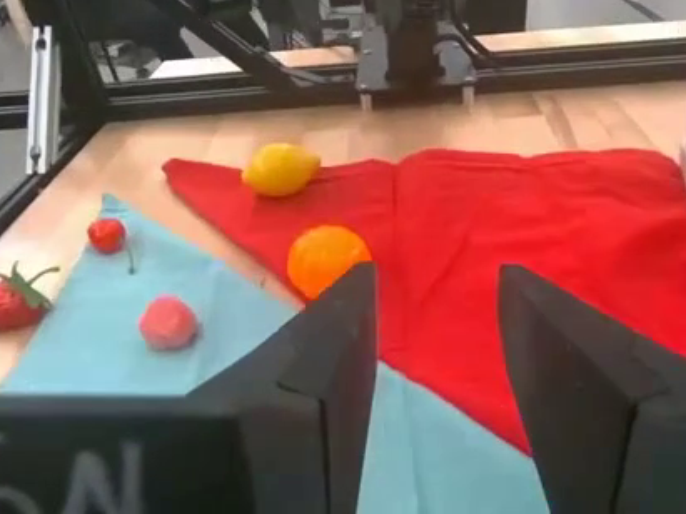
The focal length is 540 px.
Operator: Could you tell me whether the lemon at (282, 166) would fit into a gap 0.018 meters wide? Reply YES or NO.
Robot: NO
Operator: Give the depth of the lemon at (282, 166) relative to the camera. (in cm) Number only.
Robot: 42.3
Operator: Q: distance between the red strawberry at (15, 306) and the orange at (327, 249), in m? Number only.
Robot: 0.197
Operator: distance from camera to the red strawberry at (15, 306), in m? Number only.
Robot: 0.333
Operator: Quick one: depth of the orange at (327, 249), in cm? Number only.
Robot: 33.5
